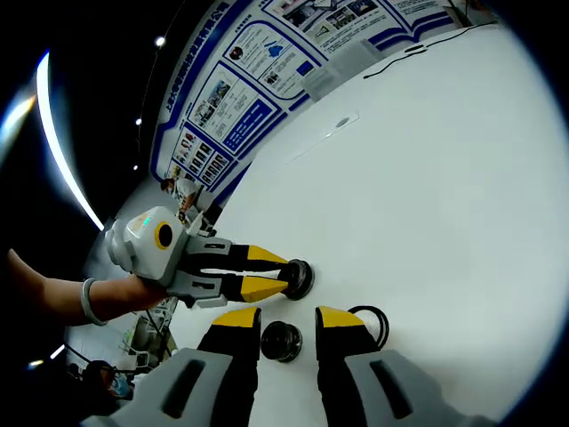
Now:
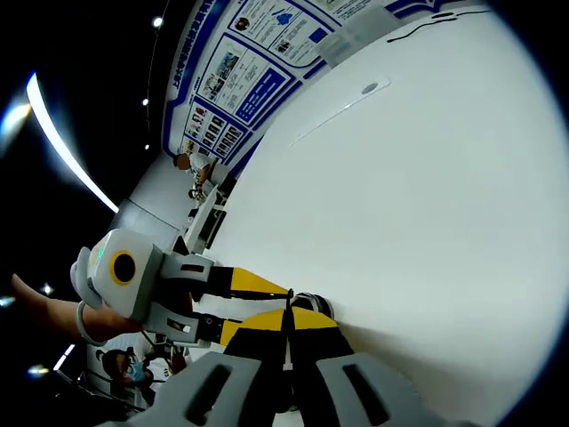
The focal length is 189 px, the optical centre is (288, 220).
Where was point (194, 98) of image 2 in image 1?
[184, 123]
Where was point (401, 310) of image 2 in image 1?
[359, 257]
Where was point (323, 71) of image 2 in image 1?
[306, 104]
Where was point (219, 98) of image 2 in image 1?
[208, 125]
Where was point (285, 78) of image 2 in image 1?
[272, 109]
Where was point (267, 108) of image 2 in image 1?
[253, 139]
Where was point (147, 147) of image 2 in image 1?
[135, 167]
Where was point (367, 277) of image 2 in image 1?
[335, 245]
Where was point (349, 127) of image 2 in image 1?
[325, 153]
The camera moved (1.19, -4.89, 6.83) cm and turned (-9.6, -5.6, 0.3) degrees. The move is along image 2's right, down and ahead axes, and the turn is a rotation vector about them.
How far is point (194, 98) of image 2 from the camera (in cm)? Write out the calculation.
Match in image 1: (184, 123)
Lens distortion: too large to triangulate
Estimated depth ≈ 219.2 cm
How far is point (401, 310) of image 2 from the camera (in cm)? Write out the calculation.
Match in image 1: (359, 257)
Lens distortion: too large to triangulate
Estimated depth ≈ 9.3 cm
